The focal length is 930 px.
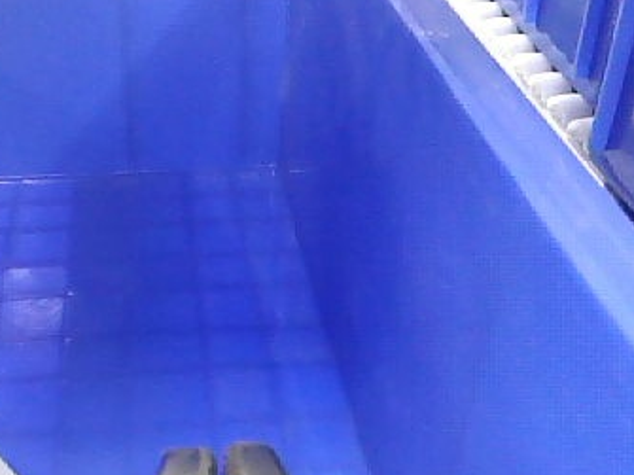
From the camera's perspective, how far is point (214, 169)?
0.552m

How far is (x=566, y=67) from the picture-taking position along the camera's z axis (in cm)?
68.3

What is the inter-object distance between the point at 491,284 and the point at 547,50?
521mm

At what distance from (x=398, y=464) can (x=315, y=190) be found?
0.169 metres

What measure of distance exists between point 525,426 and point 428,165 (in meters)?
0.092

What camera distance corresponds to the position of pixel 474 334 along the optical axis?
24.9 cm

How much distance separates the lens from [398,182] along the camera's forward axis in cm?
31.4

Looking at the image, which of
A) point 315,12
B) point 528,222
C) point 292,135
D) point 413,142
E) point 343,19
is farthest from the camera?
point 292,135

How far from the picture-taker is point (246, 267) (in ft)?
1.538

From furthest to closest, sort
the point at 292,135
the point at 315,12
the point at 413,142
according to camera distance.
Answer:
the point at 292,135 → the point at 315,12 → the point at 413,142

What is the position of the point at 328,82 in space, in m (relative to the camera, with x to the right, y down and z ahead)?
(0.005, -0.068, 0.415)

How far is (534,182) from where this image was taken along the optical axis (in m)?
0.220

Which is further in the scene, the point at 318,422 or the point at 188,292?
the point at 188,292

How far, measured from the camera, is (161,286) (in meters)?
0.451

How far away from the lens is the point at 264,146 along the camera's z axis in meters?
0.550

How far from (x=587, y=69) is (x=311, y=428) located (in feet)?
1.214

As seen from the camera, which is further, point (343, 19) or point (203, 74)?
point (203, 74)

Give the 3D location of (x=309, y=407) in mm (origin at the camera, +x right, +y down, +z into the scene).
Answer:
(-3, 70, 385)

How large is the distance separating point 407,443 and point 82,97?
301 mm

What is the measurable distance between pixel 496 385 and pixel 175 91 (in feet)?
1.105

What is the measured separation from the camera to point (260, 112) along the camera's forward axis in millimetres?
539

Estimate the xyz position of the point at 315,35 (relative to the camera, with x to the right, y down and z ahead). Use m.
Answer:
(-0.001, -0.094, 0.445)

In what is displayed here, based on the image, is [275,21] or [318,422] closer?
[318,422]
